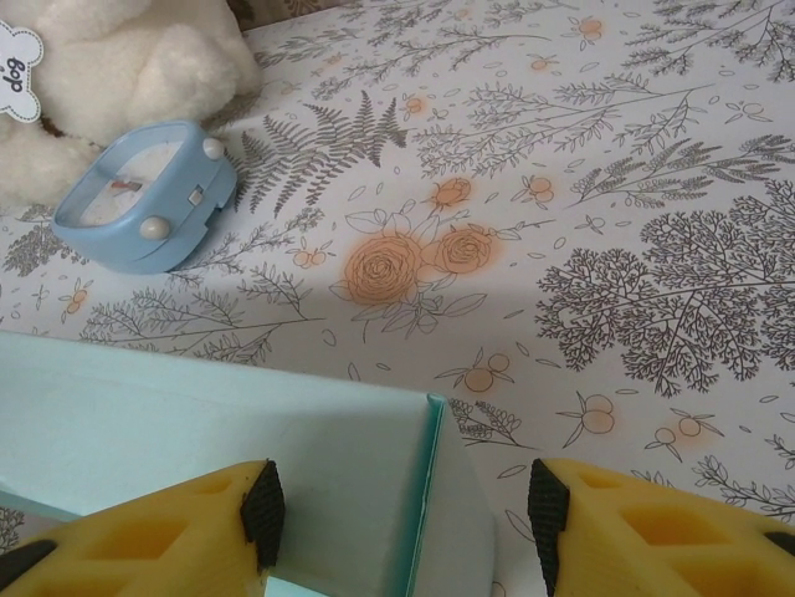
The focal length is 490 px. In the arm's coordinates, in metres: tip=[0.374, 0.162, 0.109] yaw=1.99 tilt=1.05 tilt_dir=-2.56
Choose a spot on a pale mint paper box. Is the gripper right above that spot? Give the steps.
Pale mint paper box: at (106, 425)
Spot straight below the gripper: (407, 483)
Offset right in the image ≈ -0.075 m
Offset up in the image ≈ 0.018 m
Image right, in the arm's axes = (cos(yaw), sin(yaw)) = (cos(1.99), sin(1.99)) = (-0.407, 0.913)
Image up, in the arm's axes = (-sin(yaw), cos(yaw)) = (-0.913, -0.407)
Move = offset right × image right + offset up × image up = -0.075 × (-0.407, 0.913) + 0.018 × (-0.913, -0.407) = (0.014, -0.076) m
New position = tip + move = (0.374, 0.162) + (0.014, -0.076) = (0.388, 0.086) m
Distance to move = √(0.014² + (-0.076)²) = 0.077 m
Lined up (within 0.02 m)? 0.077 ≥ 0.02, so no
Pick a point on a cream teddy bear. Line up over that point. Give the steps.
Cream teddy bear: at (128, 65)
Spot straight below the gripper: (407, 483)
Offset right in the image ≈ -0.177 m
Offset up in the image ≈ 0.264 m
Image right, in the arm's axes = (cos(yaw), sin(yaw)) = (cos(1.99), sin(1.99)) = (-0.407, 0.913)
Image up, in the arm's axes = (-sin(yaw), cos(yaw)) = (-0.913, -0.407)
Move = offset right × image right + offset up × image up = -0.177 × (-0.407, 0.913) + 0.264 × (-0.913, -0.407) = (-0.169, -0.269) m
New position = tip + move = (0.374, 0.162) + (-0.169, -0.269) = (0.205, -0.107) m
Distance to move = √((-0.169)² + (-0.269)²) = 0.318 m
Already lined up (within 0.02 m)? 0.318 ≥ 0.02, so no
